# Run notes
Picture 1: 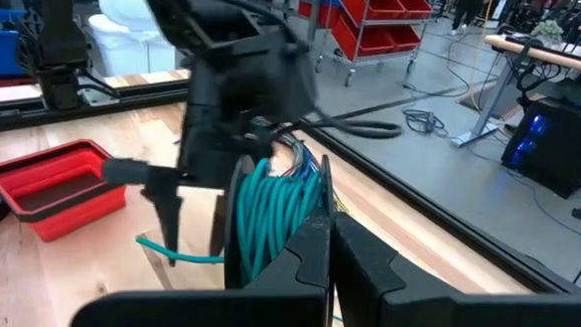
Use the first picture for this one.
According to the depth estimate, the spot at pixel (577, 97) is 1.88 metres from the camera.
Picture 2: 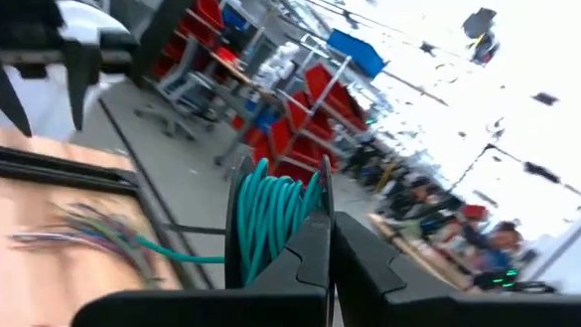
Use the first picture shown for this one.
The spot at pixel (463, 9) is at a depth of 4.85 metres.
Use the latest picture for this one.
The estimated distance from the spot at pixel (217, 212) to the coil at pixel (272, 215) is 2.74 metres.
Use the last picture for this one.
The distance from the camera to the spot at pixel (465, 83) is 3.74 metres.
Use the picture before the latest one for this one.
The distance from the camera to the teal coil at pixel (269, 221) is 0.11 metres.
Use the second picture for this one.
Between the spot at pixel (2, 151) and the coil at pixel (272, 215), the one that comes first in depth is the coil at pixel (272, 215).
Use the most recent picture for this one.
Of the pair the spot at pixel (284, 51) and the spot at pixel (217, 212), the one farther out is the spot at pixel (284, 51).
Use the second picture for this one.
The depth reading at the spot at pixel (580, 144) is 2.62 metres.
